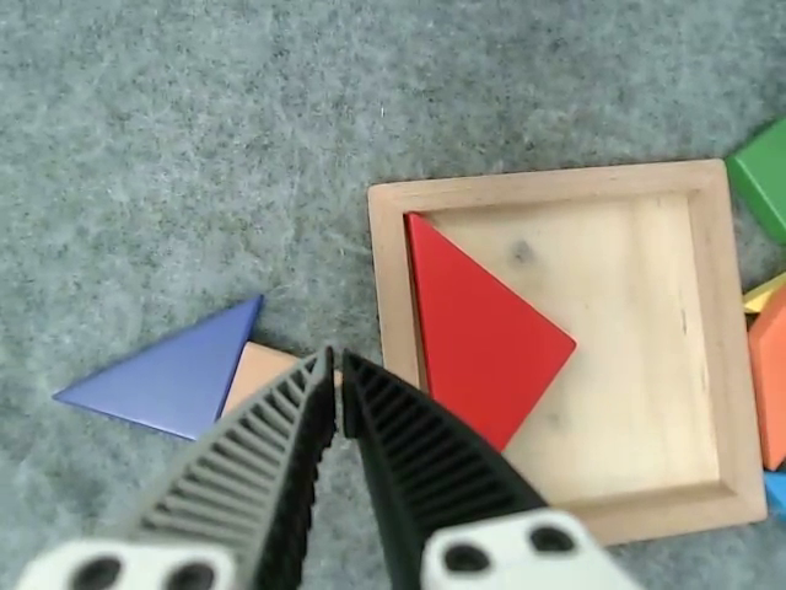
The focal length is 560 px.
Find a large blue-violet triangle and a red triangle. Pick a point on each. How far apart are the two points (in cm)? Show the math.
Large blue-violet triangle: pixel (166, 375), depth ≈ 15.1 cm
Red triangle: pixel (479, 338), depth ≈ 15.6 cm
Gap across the image ≈ 8.6 cm
Depth gap = 15.6 - 15.1 = 0.5 cm
Distance = √(gap across the image² + depth gap²) = √(8.6² + 0.5²) = 8.6 cm
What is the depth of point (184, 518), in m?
0.081
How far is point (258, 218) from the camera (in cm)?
16.0
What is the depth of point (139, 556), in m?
0.071
